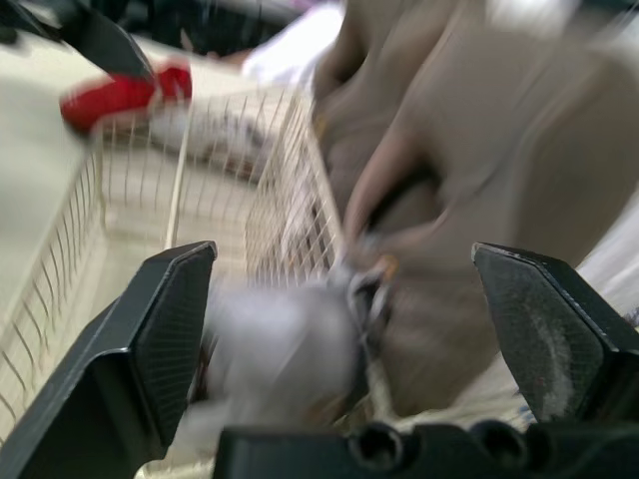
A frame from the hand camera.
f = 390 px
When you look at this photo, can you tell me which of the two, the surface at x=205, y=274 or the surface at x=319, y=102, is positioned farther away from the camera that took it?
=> The surface at x=319, y=102
